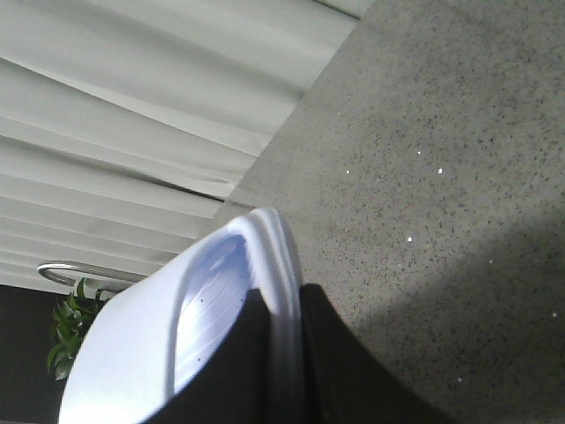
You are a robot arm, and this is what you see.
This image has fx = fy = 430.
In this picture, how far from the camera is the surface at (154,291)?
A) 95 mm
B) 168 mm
B) 168 mm
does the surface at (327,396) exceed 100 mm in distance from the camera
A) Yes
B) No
B) No
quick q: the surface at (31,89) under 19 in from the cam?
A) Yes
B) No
B) No
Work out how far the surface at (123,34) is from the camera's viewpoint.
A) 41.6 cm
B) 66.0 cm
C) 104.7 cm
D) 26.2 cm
B) 66.0 cm
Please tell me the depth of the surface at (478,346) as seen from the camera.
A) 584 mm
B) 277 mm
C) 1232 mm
B) 277 mm
